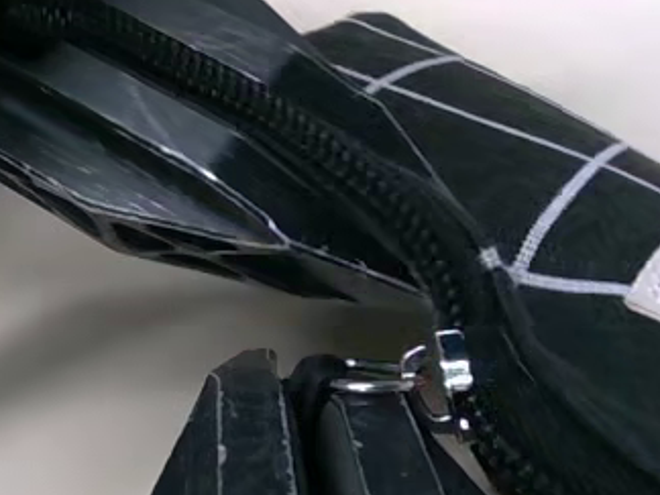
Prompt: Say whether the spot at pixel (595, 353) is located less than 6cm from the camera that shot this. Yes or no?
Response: No.

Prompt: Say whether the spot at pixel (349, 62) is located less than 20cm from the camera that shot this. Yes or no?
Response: Yes.

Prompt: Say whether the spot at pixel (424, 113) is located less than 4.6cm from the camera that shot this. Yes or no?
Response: No.

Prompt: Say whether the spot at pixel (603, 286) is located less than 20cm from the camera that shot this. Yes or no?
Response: Yes.

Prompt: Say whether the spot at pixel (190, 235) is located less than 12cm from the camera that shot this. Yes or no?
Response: Yes.

